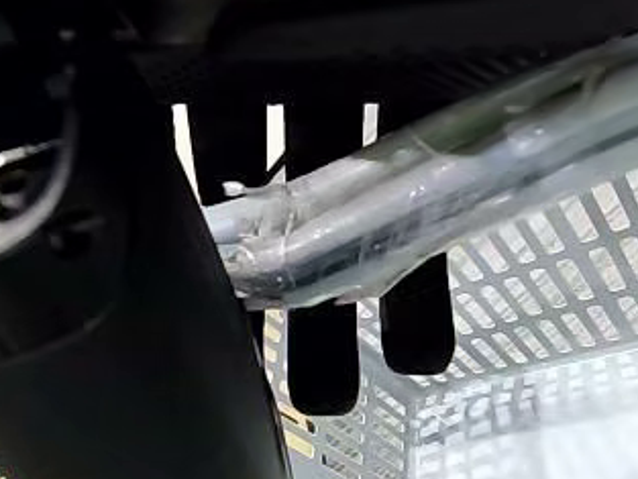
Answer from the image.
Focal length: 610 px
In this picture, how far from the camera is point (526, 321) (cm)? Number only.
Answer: 35.6
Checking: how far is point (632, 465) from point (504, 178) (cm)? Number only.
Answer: 28.9
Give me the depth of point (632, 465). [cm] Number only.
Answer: 31.2
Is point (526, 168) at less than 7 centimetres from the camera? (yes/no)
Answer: no
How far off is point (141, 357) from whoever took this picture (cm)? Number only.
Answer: 5.8
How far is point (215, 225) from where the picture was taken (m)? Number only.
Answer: 0.093
